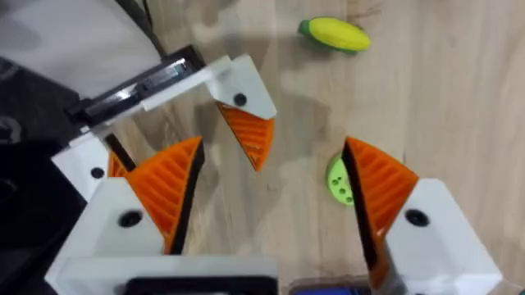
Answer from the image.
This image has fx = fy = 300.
Check whether the width of the vegetable is under 8 cm.
Answer:
yes
Estimate how far from the lens the vegetable is. (in centimetres) No need to be exact.
Answer:
36
Guess the length of the vegetable. (in centimetres) No need to be exact.
Answer:
9
